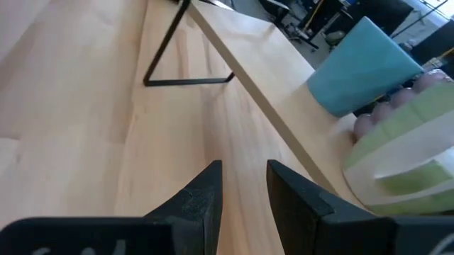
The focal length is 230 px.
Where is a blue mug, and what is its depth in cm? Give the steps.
Pixel: (362, 67)
Endpoints: (332, 50), (381, 95)
Size in the image = sqrt((381 - 332)^2 + (95 - 50)^2) = 67 px
Real size: about 7.8 cm
Distance from the camera = focal length * real size / size in the image = 230 * 7.8 / 67 = 26.8 cm
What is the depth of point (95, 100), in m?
0.289
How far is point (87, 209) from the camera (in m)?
0.215
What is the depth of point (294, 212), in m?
0.074
